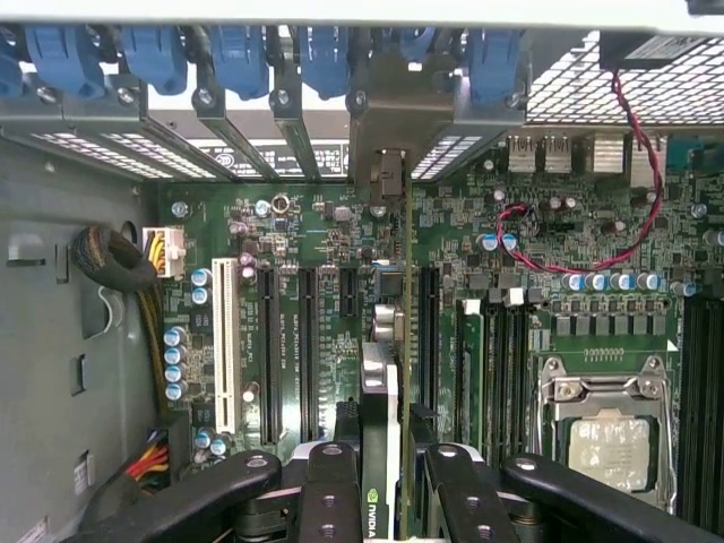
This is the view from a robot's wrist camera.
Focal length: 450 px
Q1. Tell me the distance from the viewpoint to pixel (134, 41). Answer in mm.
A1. About 101 mm

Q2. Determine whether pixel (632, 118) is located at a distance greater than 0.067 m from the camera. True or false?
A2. True

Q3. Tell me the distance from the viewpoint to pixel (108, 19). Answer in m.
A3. About 0.076 m

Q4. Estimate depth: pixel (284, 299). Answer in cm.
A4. About 22.8 cm

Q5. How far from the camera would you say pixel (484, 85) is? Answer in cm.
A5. About 10.9 cm

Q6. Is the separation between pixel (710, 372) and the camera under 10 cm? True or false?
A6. False

